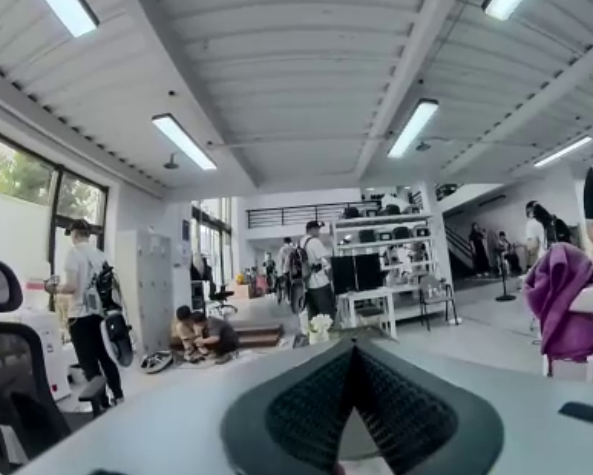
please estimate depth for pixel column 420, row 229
Depth: 386.7 cm.

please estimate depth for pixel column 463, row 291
Depth: 387.9 cm.

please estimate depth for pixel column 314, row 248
Depth: 306.4 cm.

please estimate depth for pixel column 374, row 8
Depth: 117.9 cm.

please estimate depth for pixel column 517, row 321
Depth: 229.1 cm.

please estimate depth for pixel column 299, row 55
Depth: 170.8 cm.

